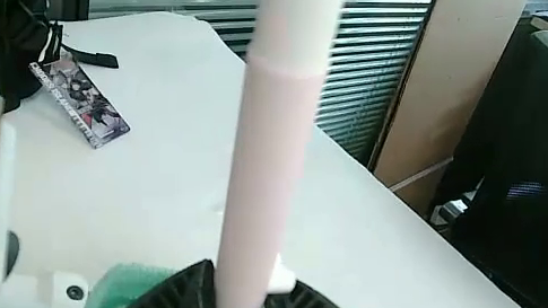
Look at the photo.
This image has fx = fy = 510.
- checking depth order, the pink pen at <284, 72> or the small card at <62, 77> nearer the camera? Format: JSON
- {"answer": "pink pen"}
